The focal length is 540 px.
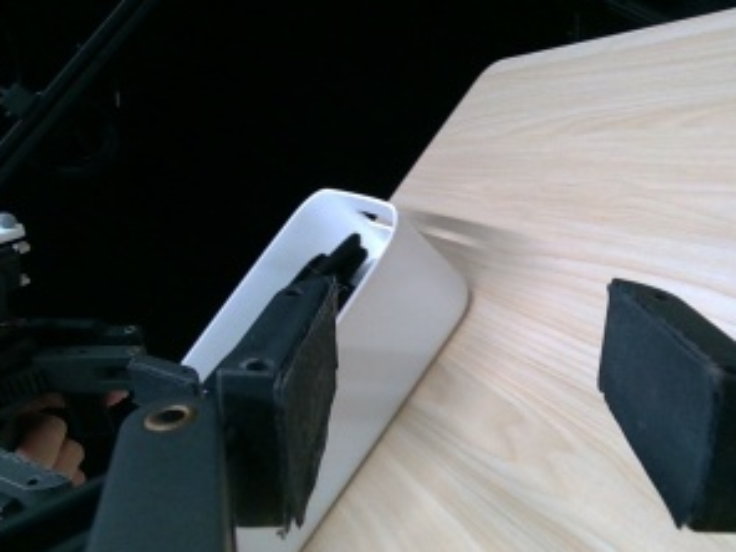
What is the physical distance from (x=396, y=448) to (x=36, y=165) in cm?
89.2

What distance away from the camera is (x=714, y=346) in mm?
70

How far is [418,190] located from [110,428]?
393 mm

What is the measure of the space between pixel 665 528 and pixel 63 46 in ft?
3.515

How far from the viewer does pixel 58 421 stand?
286 millimetres

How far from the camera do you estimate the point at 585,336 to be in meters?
0.313

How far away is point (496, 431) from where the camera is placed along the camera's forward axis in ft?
1.067

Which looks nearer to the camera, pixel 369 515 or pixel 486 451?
pixel 486 451

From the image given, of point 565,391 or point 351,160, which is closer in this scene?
point 565,391

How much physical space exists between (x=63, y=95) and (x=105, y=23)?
0.137 meters

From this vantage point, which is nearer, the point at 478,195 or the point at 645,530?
the point at 645,530

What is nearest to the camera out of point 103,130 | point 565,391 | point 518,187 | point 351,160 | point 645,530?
point 645,530

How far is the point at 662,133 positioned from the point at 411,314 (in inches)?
8.51

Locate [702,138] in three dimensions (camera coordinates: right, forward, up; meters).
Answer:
(0.216, 0.330, 0.089)

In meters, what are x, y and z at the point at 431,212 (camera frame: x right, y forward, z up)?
(0.065, 0.540, 0.064)

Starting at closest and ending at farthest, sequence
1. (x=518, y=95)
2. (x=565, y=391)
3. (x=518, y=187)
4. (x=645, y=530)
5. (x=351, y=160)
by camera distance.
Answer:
1. (x=645, y=530)
2. (x=565, y=391)
3. (x=518, y=187)
4. (x=518, y=95)
5. (x=351, y=160)

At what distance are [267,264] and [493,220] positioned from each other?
0.710 feet

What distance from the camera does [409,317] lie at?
1.226 feet

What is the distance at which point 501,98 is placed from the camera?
0.570m

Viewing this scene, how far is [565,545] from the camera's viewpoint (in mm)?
255

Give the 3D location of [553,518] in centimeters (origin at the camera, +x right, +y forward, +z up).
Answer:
(9.4, 26.7, -12.4)

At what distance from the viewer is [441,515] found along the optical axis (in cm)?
32.1

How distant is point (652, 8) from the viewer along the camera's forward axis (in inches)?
46.59
